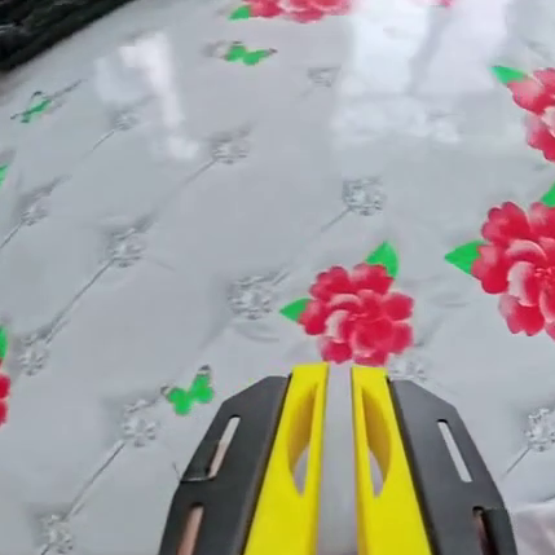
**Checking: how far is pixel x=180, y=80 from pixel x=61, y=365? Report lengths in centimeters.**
43.7 centimeters

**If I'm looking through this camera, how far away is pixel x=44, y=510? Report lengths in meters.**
0.341 meters

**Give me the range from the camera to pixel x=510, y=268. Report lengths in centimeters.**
39.2 centimeters

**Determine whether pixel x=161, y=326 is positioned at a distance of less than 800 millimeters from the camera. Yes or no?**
yes

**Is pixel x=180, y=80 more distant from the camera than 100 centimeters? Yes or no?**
no

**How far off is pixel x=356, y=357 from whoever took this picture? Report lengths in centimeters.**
36.7 centimeters

